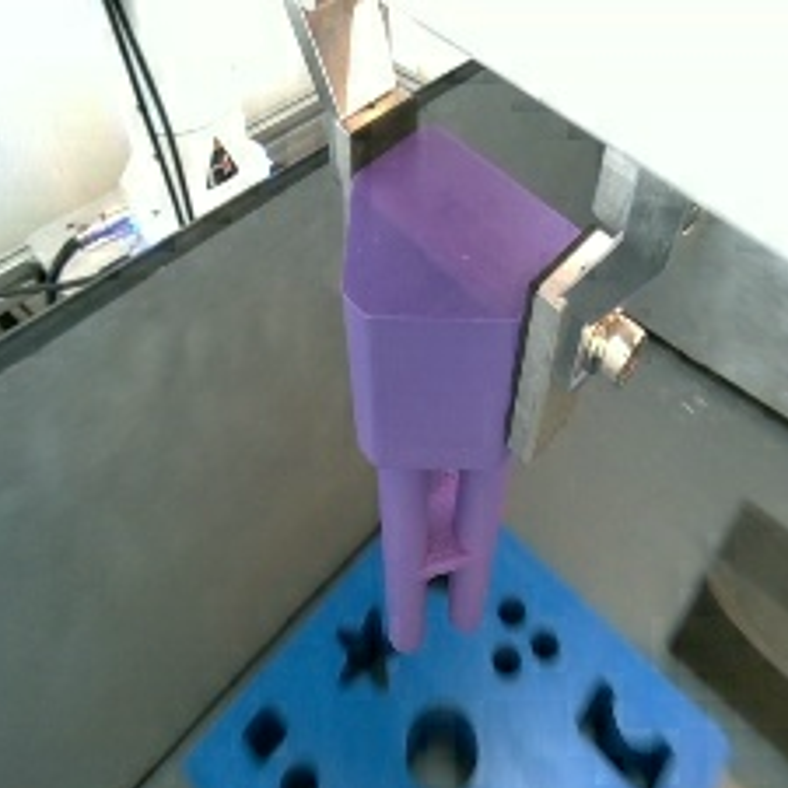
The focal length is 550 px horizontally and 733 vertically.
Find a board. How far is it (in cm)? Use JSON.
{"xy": [558, 779], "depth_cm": 30.8}
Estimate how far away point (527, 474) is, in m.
0.481
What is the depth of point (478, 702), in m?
0.331
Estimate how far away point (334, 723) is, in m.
0.327
